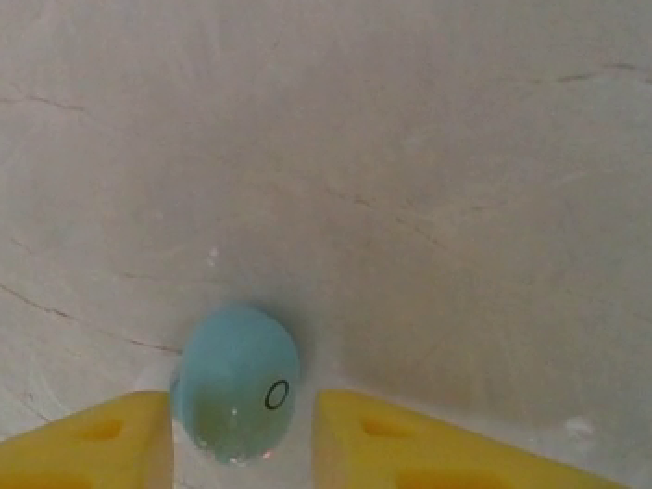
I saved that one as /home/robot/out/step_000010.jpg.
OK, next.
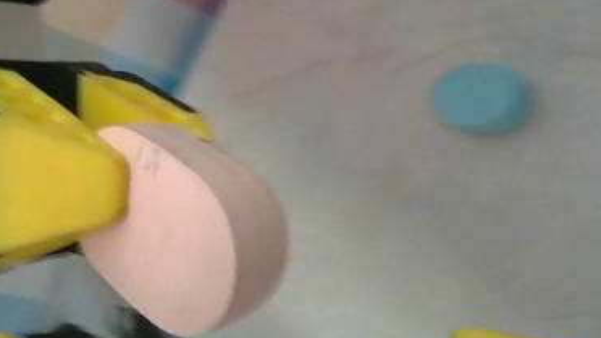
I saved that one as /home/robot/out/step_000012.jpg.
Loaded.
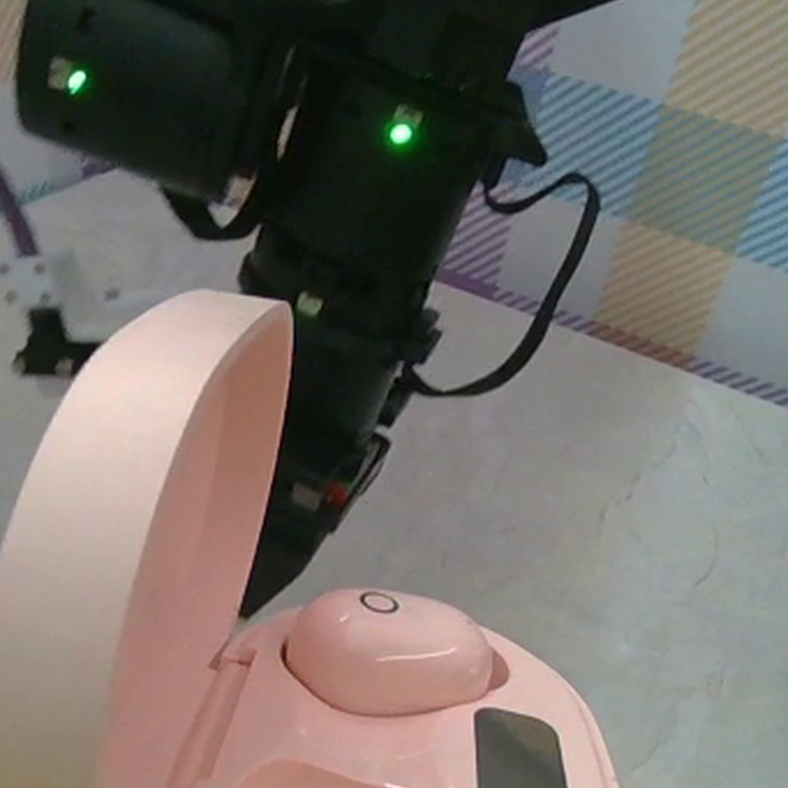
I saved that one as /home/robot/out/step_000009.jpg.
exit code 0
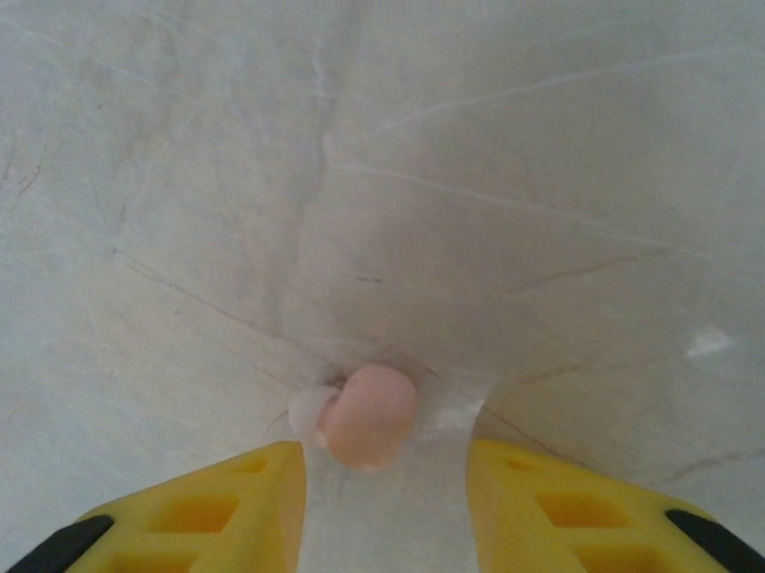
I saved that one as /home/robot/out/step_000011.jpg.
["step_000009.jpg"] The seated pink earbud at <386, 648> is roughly 2.1 centimeters across.
